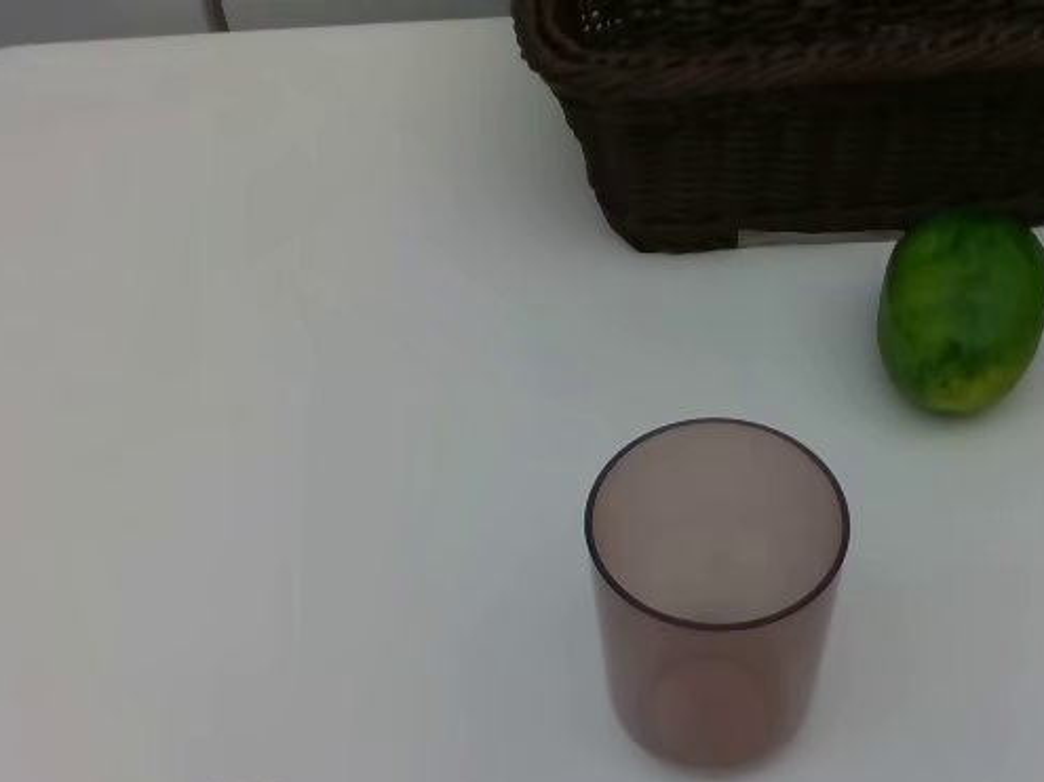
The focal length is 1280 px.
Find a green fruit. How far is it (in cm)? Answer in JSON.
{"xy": [962, 310], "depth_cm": 44.8}
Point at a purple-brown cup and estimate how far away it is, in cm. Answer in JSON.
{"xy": [720, 593], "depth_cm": 38.9}
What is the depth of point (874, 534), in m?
0.459
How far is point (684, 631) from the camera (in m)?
0.325
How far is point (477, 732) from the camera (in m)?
0.414
